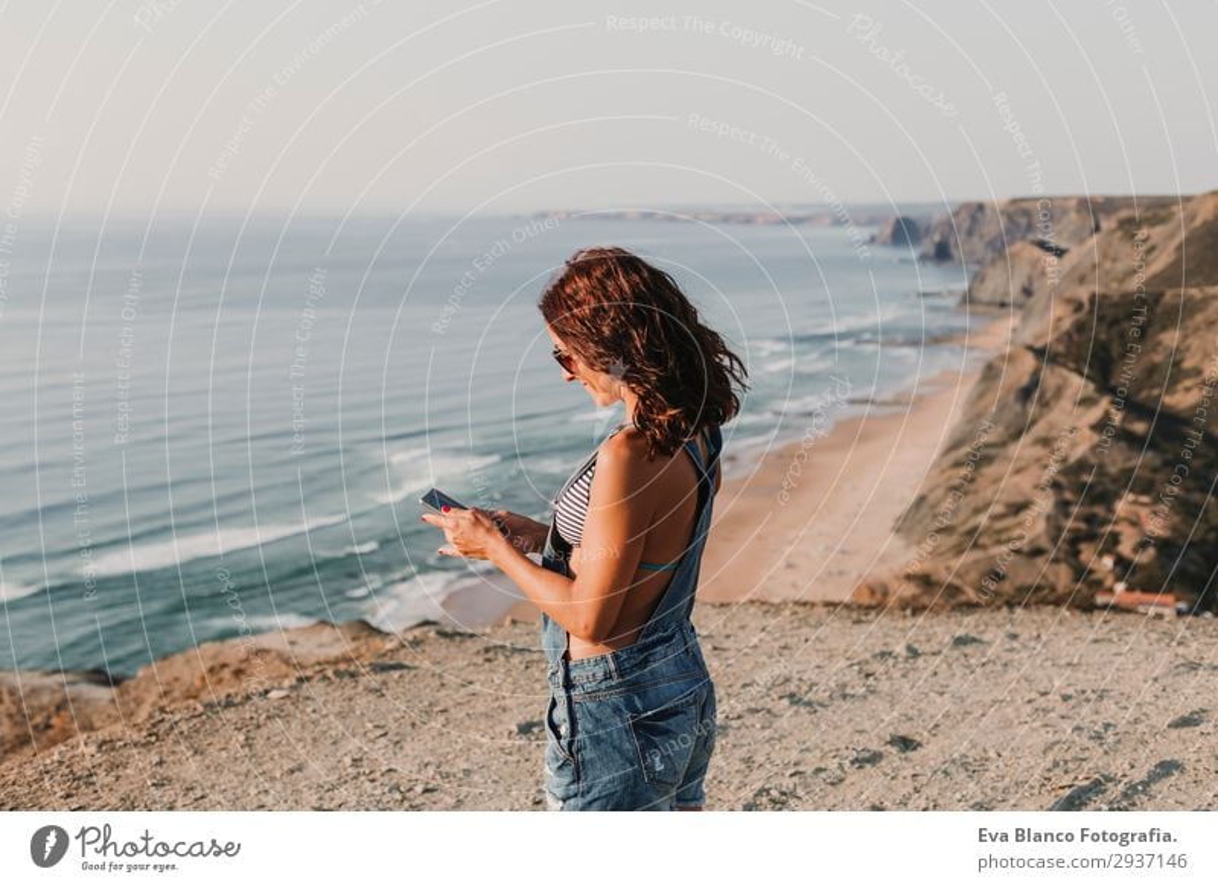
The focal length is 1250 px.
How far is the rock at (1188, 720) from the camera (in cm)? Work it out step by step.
Endpoints: (1166, 725), (1209, 713)
True size ≈ 21.7 cm
Apparent size = √((1209 - 1166)² + (725 - 713)²) = 45 px
Distance from the camera = focal length · true size / apparent size = 1250 · 21.7 / 45 = 602.8 cm
